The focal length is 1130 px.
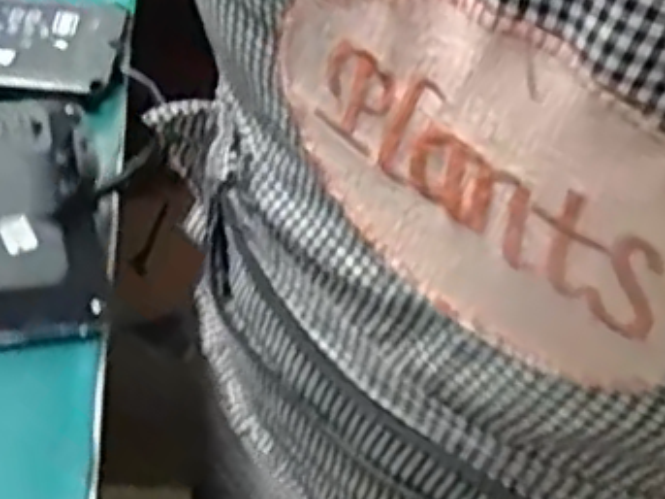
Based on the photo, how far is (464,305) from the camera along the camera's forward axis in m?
0.311

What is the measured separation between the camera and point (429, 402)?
35.5 centimetres

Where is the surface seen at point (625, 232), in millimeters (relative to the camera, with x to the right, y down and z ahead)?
(62, -4, 259)

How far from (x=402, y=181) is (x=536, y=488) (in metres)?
0.116

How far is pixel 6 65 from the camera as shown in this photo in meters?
0.666

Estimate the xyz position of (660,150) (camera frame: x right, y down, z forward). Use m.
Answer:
(0.065, -0.020, 0.244)

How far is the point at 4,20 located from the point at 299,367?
0.383 m

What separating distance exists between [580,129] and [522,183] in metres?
0.024

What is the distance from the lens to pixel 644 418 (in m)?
0.289

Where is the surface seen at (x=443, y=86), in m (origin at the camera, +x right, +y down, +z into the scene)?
(0.025, -0.038, 0.273)

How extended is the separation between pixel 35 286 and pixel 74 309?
0.023 meters

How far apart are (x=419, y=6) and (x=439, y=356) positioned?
11.0 centimetres

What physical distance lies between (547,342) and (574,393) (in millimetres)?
16

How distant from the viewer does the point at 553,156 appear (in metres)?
0.261

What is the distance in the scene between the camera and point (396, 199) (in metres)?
0.307

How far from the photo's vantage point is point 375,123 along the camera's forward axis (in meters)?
0.297

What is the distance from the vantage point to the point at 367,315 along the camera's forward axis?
35.4 centimetres

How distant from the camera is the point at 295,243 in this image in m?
0.371
